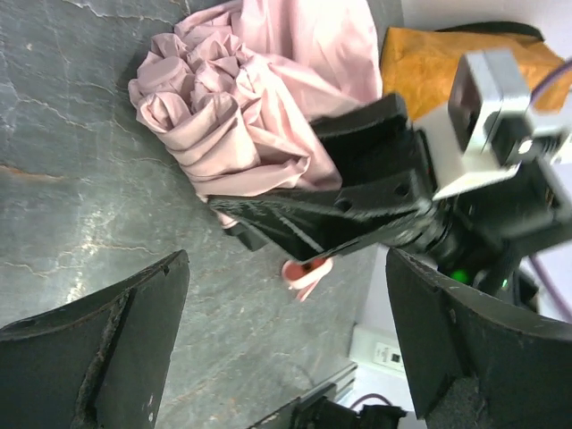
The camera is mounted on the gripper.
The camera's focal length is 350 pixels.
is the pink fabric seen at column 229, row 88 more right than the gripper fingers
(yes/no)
no
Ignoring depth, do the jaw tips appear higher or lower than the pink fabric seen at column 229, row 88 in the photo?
lower
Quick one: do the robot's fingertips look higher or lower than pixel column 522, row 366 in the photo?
higher
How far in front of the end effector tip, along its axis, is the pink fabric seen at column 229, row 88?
roughly 7.6 cm
